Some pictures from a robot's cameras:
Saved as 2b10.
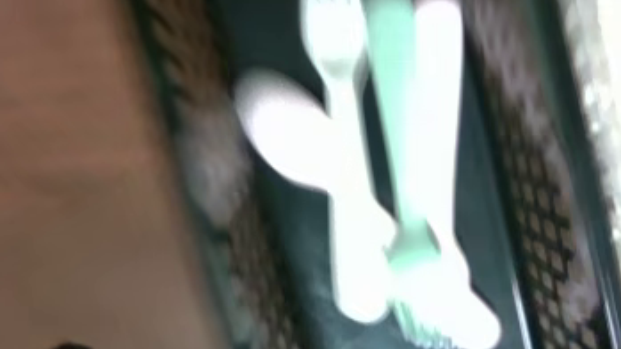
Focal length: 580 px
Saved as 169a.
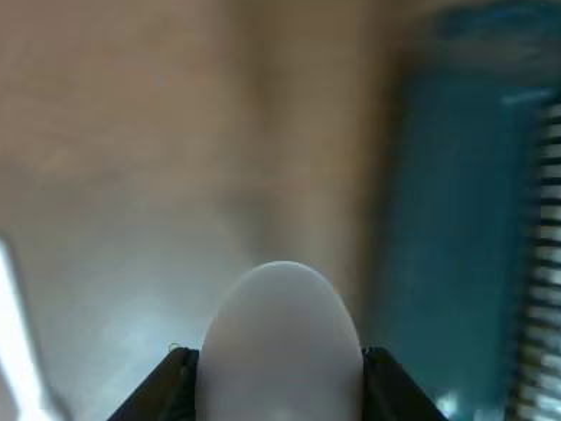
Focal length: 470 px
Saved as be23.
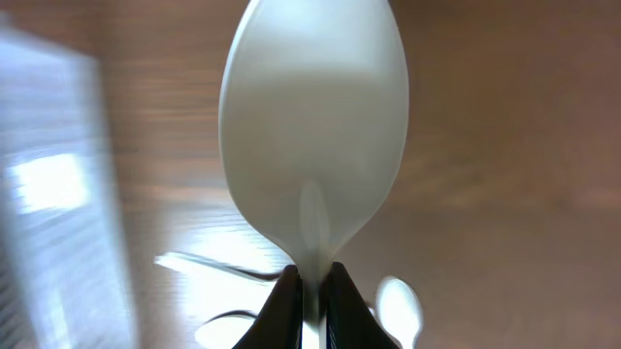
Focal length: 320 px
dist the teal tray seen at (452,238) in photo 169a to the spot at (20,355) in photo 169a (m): 0.283
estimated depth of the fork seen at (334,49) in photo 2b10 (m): 0.263
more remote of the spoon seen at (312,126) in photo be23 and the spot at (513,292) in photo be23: spot at (513,292) in photo be23
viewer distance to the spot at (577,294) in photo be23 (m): 0.292
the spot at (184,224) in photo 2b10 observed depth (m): 0.285
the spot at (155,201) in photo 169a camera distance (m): 0.289
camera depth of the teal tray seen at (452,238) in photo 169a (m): 0.307
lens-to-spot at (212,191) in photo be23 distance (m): 0.279
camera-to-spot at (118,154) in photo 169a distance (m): 0.284
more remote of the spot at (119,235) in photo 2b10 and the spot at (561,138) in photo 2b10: spot at (119,235) in photo 2b10
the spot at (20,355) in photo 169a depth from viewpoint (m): 0.286
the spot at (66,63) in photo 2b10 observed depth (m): 0.280
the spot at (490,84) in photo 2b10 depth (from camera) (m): 0.247
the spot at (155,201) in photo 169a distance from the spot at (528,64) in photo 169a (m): 0.245
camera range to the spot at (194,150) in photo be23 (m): 0.272
